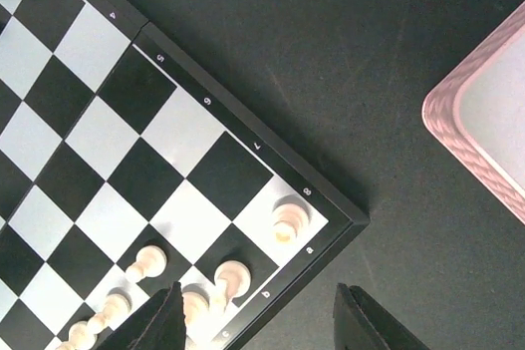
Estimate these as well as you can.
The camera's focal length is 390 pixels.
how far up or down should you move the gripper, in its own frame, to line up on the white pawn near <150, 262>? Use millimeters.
53 mm down
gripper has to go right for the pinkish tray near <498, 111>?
yes
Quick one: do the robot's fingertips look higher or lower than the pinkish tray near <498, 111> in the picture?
lower
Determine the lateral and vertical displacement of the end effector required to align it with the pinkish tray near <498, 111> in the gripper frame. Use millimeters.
106 mm to the right; 21 mm up
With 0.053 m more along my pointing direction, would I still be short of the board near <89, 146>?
yes
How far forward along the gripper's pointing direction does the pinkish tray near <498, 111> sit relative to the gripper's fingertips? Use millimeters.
approx. 95 mm
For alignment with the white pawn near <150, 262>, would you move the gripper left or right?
left
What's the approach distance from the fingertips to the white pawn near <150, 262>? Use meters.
approx. 0.082 m
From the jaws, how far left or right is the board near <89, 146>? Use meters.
0.088 m to the left
